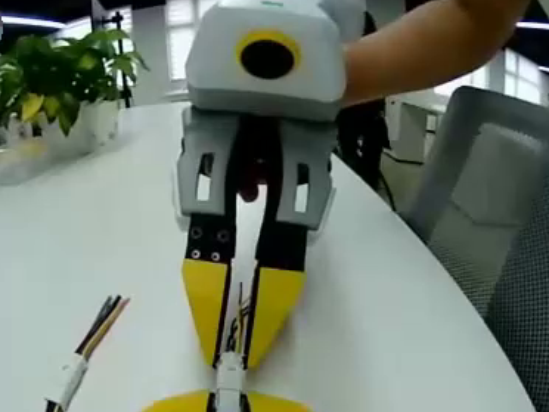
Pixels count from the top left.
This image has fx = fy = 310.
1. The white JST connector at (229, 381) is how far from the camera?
About 11.6 centimeters
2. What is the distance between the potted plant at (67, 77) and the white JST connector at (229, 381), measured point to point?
About 65.4 centimeters
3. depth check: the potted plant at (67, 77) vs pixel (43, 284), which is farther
The potted plant at (67, 77)
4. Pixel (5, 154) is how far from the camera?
About 46.9 centimeters
